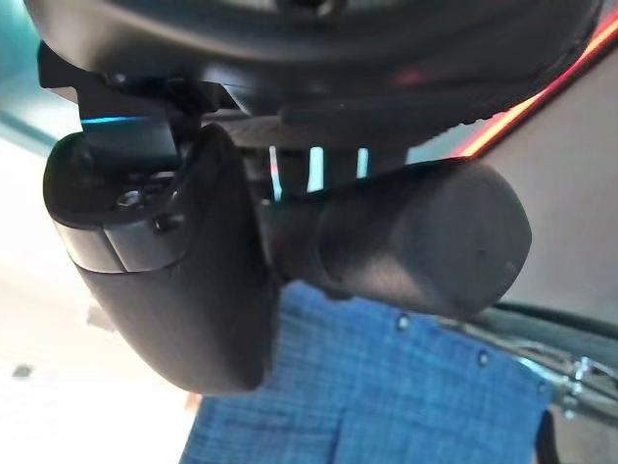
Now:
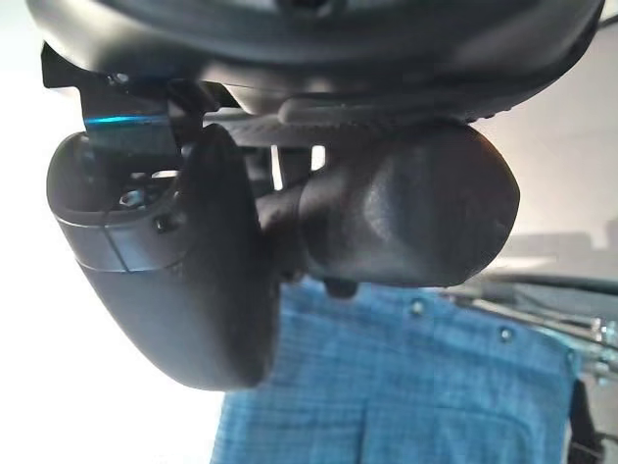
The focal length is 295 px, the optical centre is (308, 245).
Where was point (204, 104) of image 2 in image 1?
on the gripper
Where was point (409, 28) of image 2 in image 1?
on the gripper
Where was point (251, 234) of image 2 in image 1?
on the gripper
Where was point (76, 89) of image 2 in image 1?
on the gripper
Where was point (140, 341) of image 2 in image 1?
on the gripper
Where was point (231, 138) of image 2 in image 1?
on the gripper
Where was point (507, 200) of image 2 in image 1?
on the gripper
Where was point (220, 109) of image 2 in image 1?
on the gripper
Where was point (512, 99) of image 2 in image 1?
on the gripper
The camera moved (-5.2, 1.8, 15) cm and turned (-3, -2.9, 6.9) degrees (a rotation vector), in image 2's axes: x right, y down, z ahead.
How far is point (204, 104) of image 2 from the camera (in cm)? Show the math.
Same point in image 1: it moves with the camera, so can't triangulate
Depth by eye ≈ 6.1 cm
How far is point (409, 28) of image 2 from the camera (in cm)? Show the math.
Same point in image 1: it moves with the camera, so can't triangulate
Depth by eye ≈ 4.1 cm
